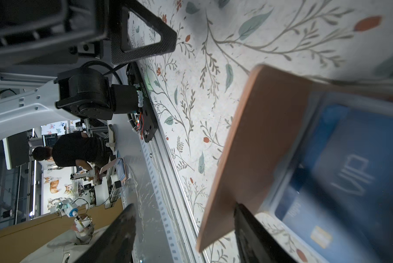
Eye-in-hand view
pointing at the blue VIP credit card @ (347, 182): required horizontal and vertical move
Use cm. Answer in JSON. Positive means right and down.
Answer:
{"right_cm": 9.4, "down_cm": -2.3}
Depth reading at the blue VIP credit card @ (347, 182)? Use cm. Answer in JSON.
Answer:
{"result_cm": 8.5}
